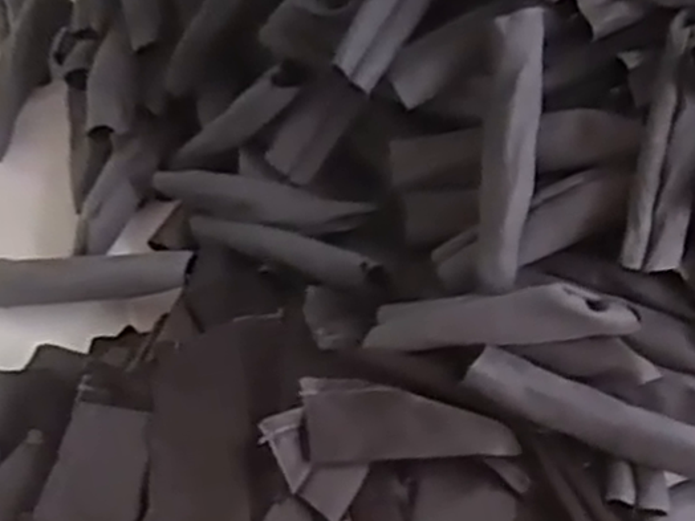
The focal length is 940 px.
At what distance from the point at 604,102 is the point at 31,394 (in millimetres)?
360

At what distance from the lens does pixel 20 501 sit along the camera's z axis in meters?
0.509

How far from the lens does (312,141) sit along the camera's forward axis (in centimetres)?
60.2

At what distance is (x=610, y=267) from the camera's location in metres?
0.520

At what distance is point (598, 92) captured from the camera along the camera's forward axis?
0.520 meters

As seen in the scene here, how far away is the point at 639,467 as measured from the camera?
1.554 feet

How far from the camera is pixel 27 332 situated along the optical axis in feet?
2.083

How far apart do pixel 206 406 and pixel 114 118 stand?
248 mm

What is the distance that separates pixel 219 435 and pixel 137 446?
4.5 cm

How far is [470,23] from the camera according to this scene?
53.8 centimetres

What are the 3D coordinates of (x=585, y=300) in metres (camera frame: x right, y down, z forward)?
(0.126, 0.021, 0.487)

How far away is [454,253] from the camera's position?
0.544m

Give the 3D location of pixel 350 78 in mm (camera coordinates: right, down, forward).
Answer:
(4, -100, 550)

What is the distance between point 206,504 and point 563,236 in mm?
242

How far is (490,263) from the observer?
520 mm

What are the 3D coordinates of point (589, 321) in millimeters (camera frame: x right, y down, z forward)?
(127, 32, 481)

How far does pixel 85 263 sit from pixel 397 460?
0.864 ft
